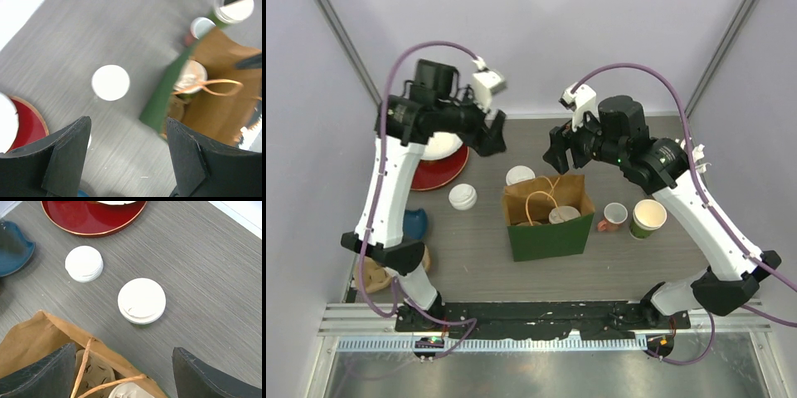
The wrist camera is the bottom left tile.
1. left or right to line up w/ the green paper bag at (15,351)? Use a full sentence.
The green paper bag at (15,351) lies to the gripper's left.
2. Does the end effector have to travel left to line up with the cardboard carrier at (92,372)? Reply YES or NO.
YES
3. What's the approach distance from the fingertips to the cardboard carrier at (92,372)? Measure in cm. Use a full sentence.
To be level with the cardboard carrier at (92,372), the gripper must still advance 15.5 cm.
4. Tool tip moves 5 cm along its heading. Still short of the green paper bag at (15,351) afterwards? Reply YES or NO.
YES
